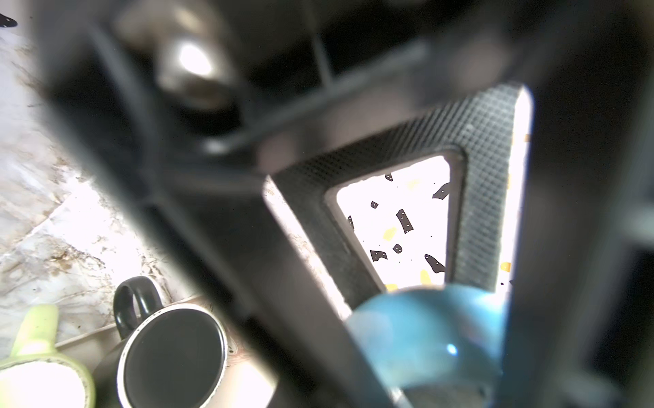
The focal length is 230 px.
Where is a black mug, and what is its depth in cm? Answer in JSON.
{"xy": [162, 369], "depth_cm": 17.4}
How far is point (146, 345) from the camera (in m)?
0.173
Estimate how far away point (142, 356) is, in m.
0.169
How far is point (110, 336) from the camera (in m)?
0.229
